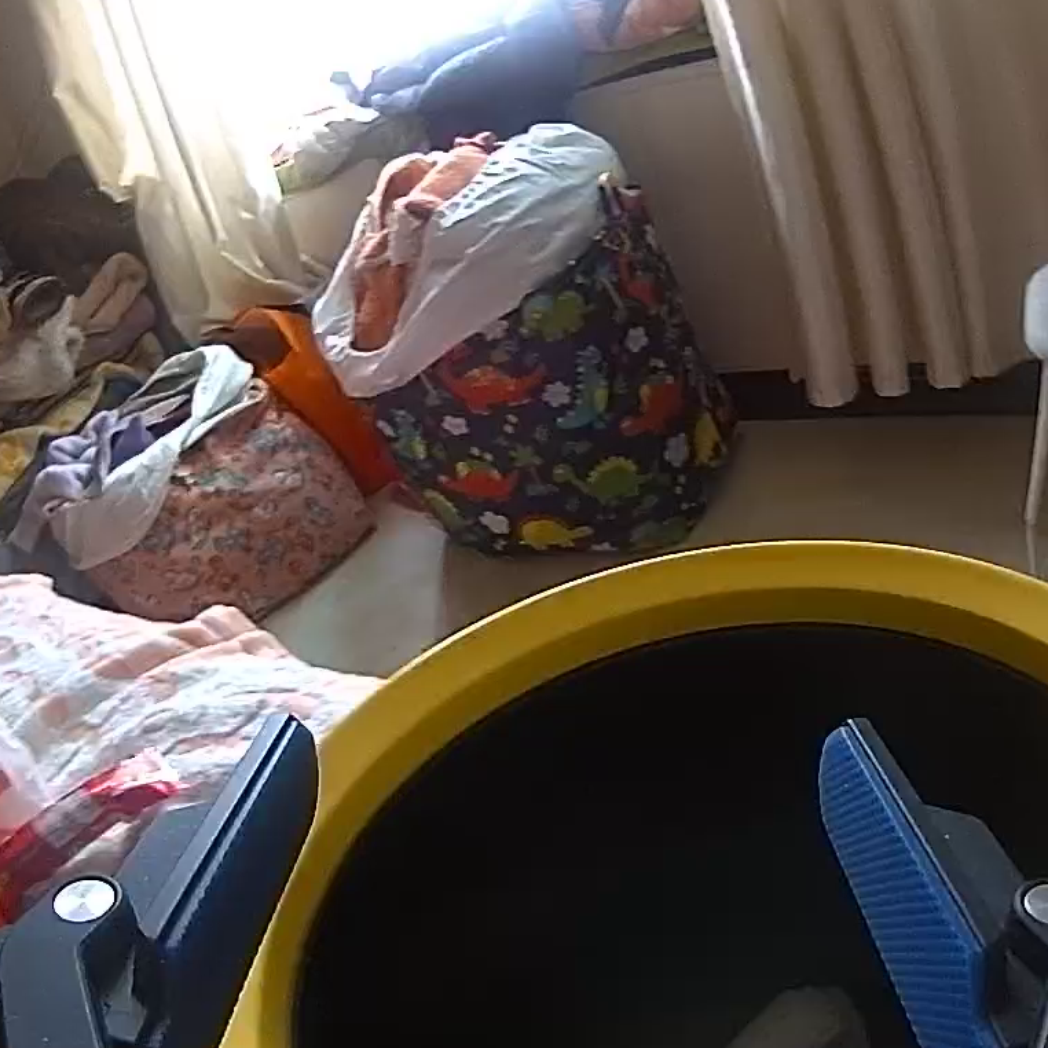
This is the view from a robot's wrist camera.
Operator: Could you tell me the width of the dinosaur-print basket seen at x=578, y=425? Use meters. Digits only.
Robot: 0.505
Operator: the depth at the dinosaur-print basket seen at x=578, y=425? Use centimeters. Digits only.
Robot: 115.3
